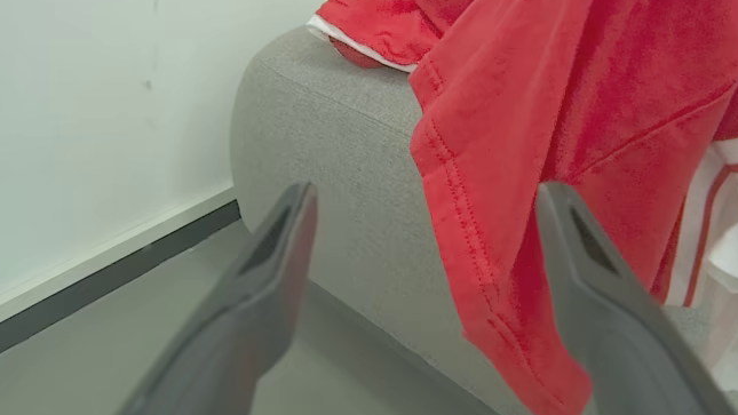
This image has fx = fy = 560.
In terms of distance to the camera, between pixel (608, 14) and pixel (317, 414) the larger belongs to pixel (317, 414).
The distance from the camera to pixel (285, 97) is 55 centimeters.
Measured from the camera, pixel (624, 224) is 22 centimeters away.
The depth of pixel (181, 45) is 67 centimeters.
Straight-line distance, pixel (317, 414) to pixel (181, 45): 45 centimeters.
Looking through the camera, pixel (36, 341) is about 68 centimeters away.
